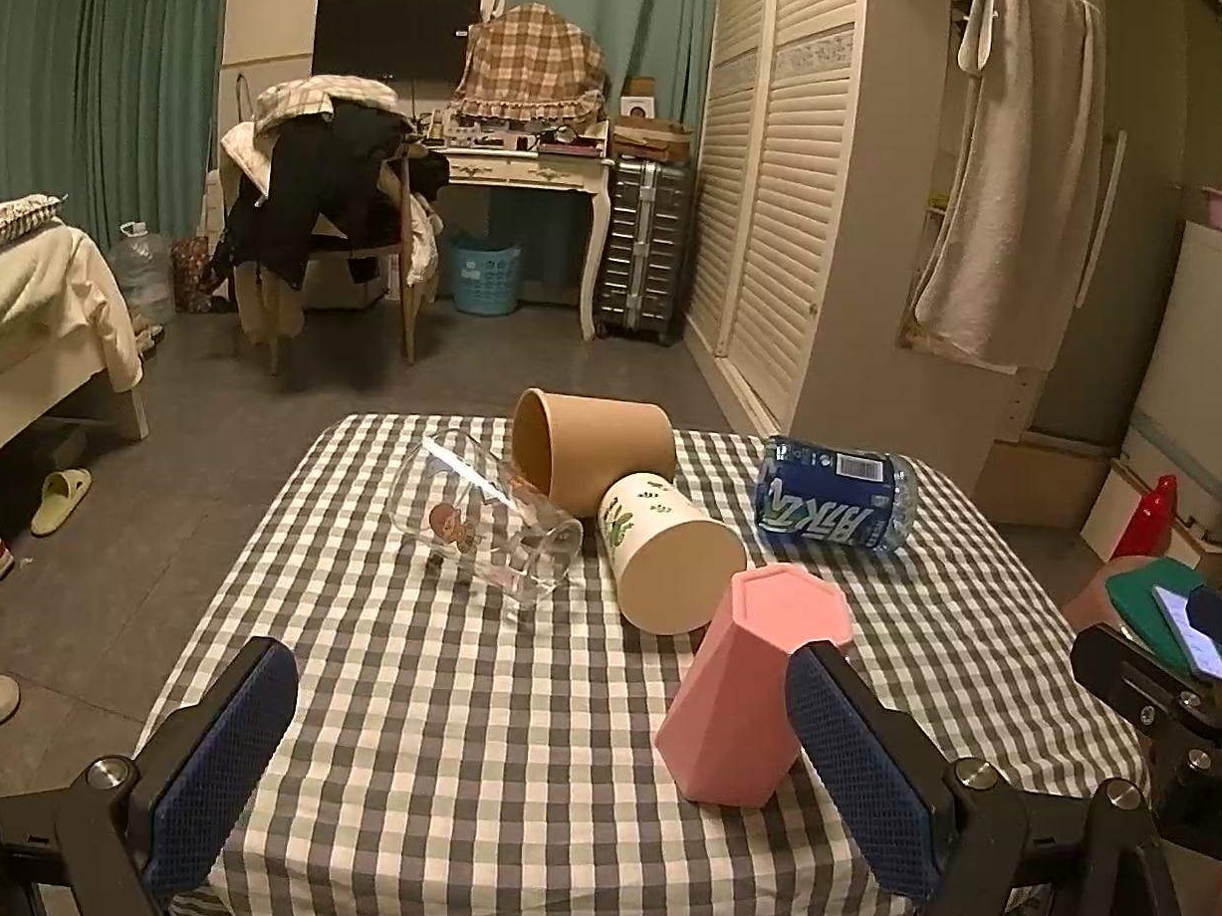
If a robot cleared objects in order of distance from the camera, nearest first, would the pink hexagonal cup located at (725, 741) be cleared before the brown paper cup located at (576, 449)?
A) yes B) no
A
With a gradient filter shading the lower part of the frame, which of the pink hexagonal cup located at (725, 741) or the blue bottle located at (814, 494) receives heavier shading?
A) the pink hexagonal cup B) the blue bottle
A
If the image were rotated 180 degrees, which side would the blue bottle located at (814, 494) be on, left or right?
A) left B) right
A
To widen the gap between the blue bottle located at (814, 494) and the brown paper cup located at (576, 449), which way in the picture should the blue bottle located at (814, 494) be slid, right or left?
A) left B) right
B
